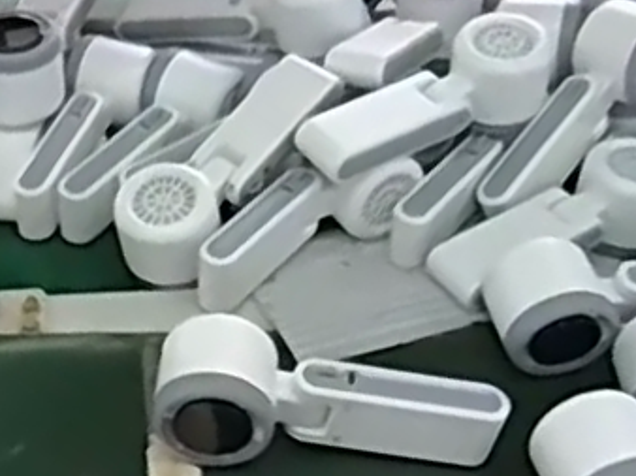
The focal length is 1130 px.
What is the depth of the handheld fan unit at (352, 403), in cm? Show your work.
Edge pixels: (152, 394), (508, 396)
True size ≈ 17.7 cm
Size in the image = √((508 − 152)² + (396 − 394)²) = 356 px
Distance from the camera = focal length × true size ÷ size in the image = 1130 × 17.7 ÷ 356 = 56.2 cm
